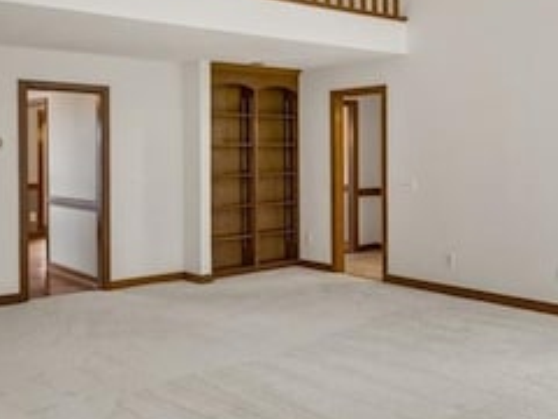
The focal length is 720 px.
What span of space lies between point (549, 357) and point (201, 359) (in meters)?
2.34

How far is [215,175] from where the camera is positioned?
808 cm

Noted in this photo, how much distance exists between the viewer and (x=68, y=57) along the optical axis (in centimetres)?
706

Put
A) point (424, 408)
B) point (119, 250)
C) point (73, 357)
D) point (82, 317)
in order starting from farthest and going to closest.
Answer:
point (119, 250)
point (82, 317)
point (73, 357)
point (424, 408)

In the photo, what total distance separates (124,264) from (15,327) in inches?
65.9

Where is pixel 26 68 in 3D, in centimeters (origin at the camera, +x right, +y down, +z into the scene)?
(-229, -132, 682)

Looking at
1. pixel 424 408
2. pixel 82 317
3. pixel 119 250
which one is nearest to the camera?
pixel 424 408

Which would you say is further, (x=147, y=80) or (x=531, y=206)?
(x=147, y=80)

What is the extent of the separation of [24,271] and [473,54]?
4608 mm

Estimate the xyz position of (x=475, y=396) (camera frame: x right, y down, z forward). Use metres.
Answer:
(1.13, 1.05, 4.14)

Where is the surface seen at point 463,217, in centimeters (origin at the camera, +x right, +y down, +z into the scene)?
(175, 7, 670)

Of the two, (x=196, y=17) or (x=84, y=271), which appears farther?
(x=84, y=271)

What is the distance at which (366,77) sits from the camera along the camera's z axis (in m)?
7.59

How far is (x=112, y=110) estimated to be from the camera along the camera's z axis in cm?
746

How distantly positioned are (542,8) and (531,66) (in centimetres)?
50

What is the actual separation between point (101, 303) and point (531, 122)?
4166 mm

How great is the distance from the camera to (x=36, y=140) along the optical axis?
1182 cm

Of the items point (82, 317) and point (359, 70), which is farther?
point (359, 70)

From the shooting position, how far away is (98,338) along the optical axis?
566 cm

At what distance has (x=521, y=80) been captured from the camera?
6.06 metres

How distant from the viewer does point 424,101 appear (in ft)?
22.9

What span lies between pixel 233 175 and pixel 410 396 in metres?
4.50

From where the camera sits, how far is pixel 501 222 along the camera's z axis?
6.35m
